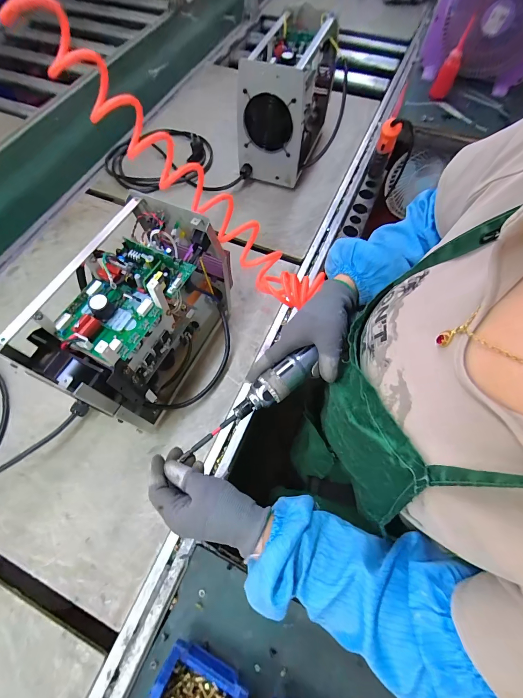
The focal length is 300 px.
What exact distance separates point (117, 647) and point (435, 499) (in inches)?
18.38

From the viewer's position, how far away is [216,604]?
0.393m

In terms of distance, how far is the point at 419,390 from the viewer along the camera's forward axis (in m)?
0.224

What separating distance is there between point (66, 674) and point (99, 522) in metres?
0.173

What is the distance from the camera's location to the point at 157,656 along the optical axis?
364mm

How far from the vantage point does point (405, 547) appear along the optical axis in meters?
0.282

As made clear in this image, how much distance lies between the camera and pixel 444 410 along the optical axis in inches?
8.04

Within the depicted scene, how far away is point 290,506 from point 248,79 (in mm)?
748

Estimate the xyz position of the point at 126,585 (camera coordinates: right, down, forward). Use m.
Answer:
(-0.194, 0.341, 0.412)

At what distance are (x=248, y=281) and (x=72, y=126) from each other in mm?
882

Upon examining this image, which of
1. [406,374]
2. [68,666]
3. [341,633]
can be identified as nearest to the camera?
[406,374]

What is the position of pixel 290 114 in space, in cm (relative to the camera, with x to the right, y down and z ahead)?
(5.8, -48.9, 64.3)

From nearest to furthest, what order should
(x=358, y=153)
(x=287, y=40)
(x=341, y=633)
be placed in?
(x=341, y=633)
(x=287, y=40)
(x=358, y=153)

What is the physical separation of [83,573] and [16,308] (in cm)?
50.4

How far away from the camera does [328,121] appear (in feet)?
2.706

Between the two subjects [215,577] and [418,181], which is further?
[418,181]

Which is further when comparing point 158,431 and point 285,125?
point 285,125

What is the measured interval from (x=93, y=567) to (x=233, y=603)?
213 mm

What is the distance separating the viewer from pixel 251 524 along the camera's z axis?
11.51 inches

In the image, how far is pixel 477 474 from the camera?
0.568 ft

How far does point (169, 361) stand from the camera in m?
0.534

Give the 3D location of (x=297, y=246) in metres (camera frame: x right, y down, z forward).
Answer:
(0.081, -0.235, 0.701)
